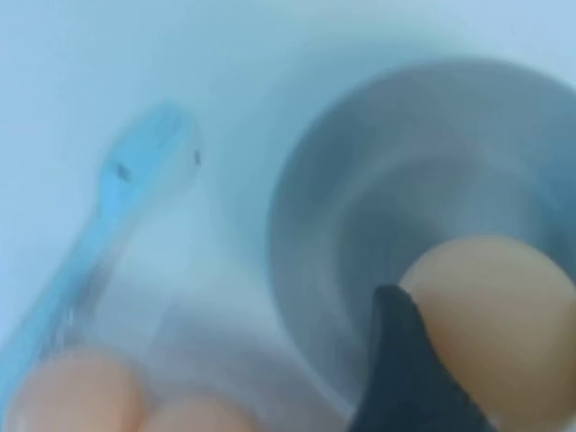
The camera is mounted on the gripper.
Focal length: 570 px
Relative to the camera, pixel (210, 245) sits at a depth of 259 mm.
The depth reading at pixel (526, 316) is 107 mm.
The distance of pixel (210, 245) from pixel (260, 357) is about 56 mm.
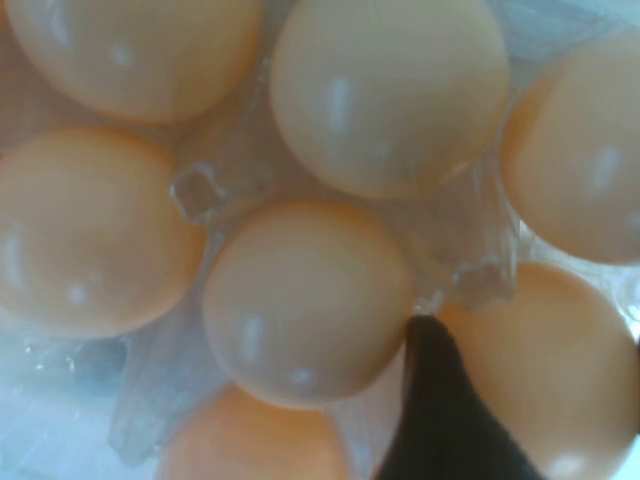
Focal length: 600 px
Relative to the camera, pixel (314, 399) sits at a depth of 117 mm.
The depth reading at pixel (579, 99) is 108 mm.
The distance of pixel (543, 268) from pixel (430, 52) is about 53 mm.
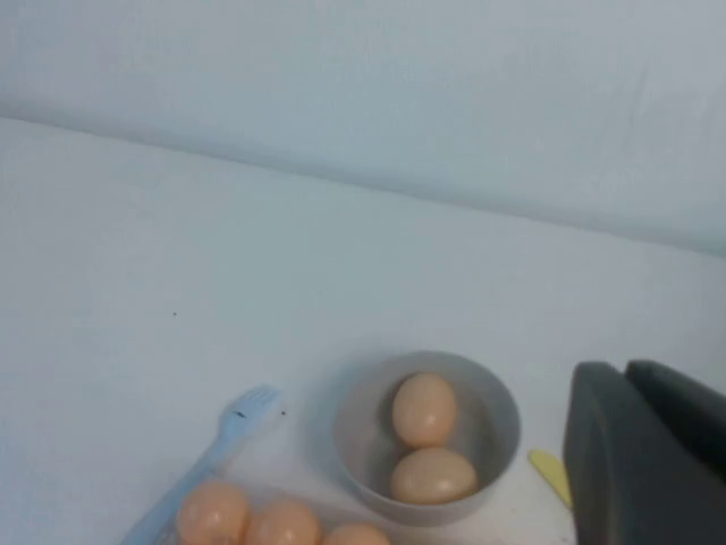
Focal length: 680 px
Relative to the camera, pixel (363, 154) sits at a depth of 705 mm.
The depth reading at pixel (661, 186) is 582 mm.
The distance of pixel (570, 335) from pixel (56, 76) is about 678 mm.
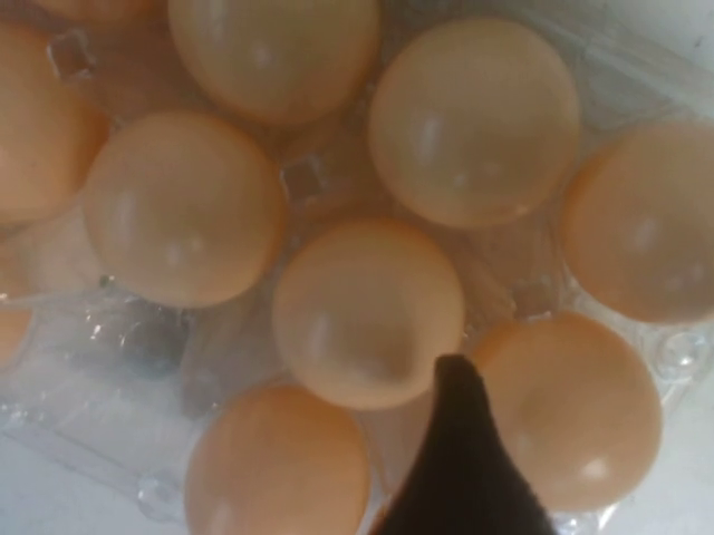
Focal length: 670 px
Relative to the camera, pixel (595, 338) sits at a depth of 148 mm.
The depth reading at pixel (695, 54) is 176 mm.
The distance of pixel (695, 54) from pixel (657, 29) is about 13 mm.
